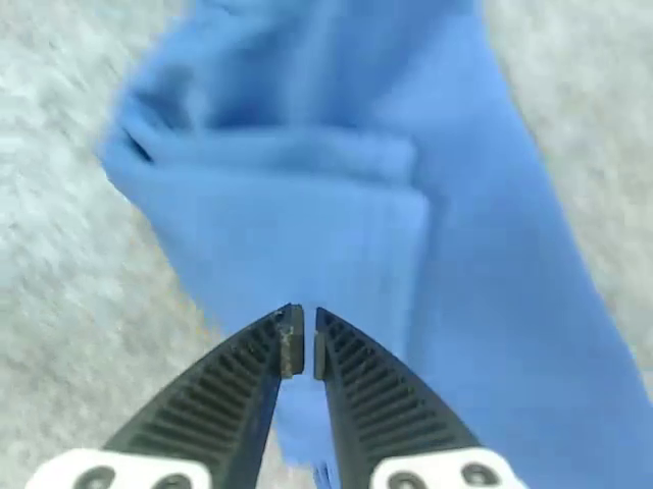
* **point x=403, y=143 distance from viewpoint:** 15.0 centimetres
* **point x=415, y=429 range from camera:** 8.7 centimetres
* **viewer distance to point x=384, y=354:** 11.1 centimetres
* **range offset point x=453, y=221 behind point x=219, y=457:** 8.6 centimetres
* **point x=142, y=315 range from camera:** 17.7 centimetres
